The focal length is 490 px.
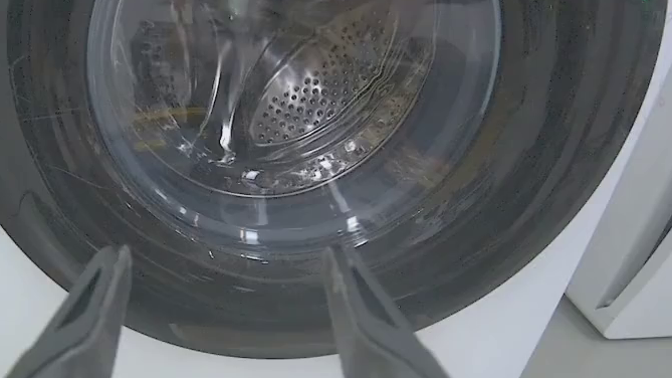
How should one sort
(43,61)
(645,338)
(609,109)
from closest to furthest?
(43,61) < (609,109) < (645,338)

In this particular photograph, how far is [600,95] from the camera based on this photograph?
394 mm

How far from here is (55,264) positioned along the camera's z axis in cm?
36.1

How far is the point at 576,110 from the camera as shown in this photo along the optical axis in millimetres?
401

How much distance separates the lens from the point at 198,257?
0.413 m

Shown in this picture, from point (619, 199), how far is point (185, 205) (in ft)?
2.408

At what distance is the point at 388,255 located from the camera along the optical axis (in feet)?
1.454

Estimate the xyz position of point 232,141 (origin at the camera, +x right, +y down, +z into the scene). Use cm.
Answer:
(-9.3, -4.2, 43.4)

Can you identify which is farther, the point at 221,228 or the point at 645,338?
the point at 645,338

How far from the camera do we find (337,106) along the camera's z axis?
0.447m

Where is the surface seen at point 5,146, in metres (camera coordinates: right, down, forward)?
(-0.236, -0.033, 0.318)

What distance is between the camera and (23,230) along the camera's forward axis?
34.4cm

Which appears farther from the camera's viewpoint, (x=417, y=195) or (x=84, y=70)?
(x=417, y=195)

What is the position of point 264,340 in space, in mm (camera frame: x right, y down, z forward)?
(-64, 138, 434)

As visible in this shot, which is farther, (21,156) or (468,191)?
(468,191)

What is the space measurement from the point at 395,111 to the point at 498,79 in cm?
8.6

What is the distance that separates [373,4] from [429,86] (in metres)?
0.087

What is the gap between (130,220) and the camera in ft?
1.268

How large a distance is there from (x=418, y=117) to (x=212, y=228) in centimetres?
20.9

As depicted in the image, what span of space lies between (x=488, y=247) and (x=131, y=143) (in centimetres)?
31.3

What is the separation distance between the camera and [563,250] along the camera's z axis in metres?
0.518

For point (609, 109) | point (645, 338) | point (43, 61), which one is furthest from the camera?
point (645, 338)

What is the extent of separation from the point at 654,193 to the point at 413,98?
0.541 m
